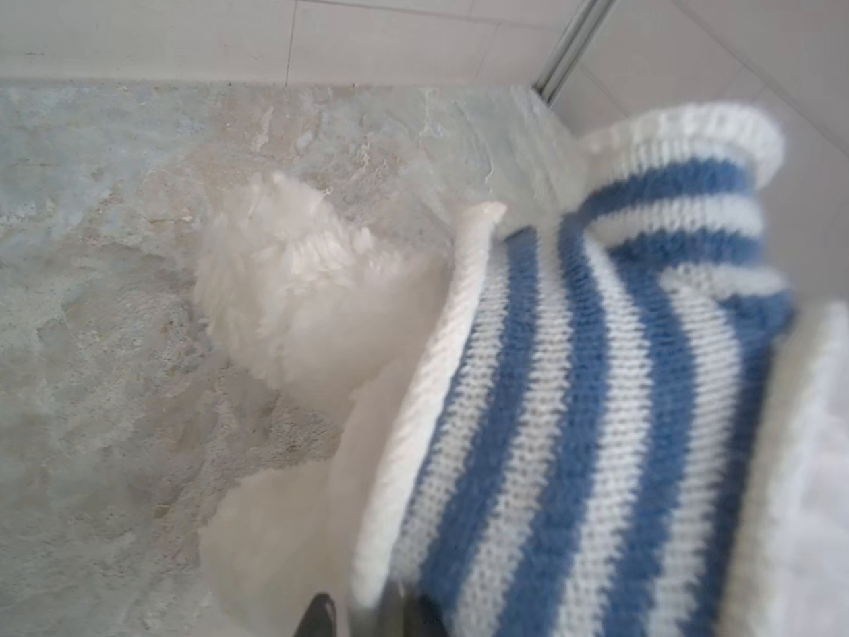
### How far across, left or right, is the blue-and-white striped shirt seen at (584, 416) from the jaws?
Estimate: 0.037 m to the right.

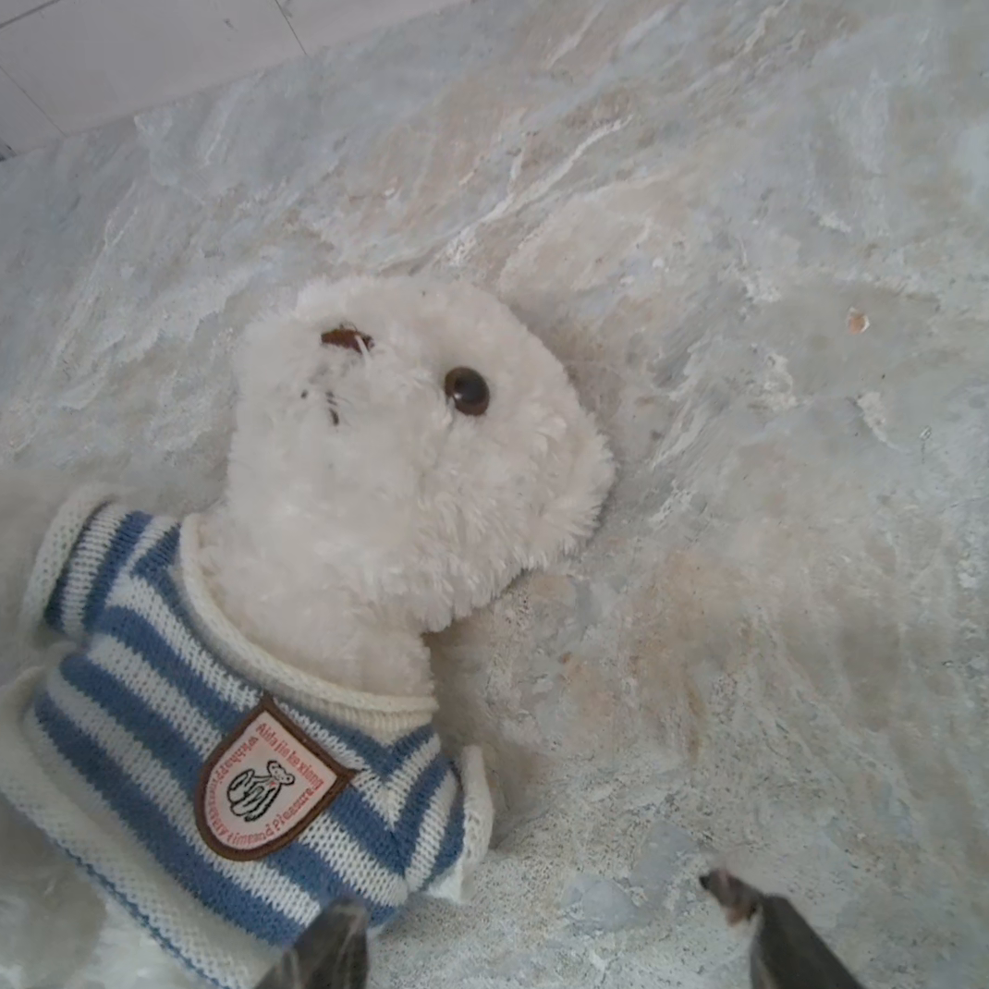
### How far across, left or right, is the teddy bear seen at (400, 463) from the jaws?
Estimate: 0.041 m to the left.

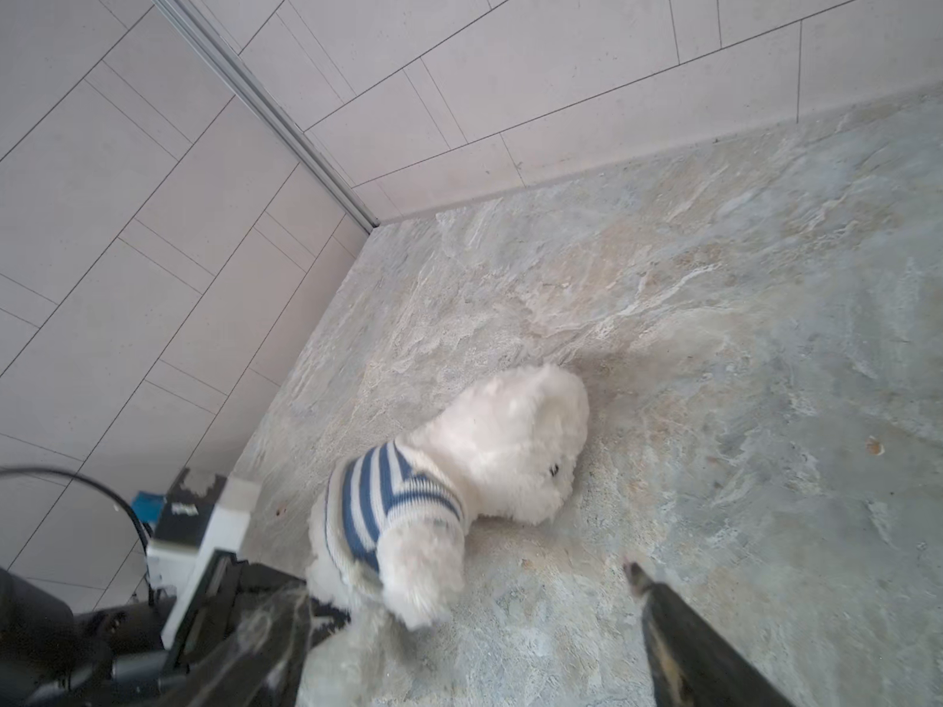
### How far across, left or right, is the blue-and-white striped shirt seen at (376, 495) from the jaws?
Estimate: 0.058 m to the left.

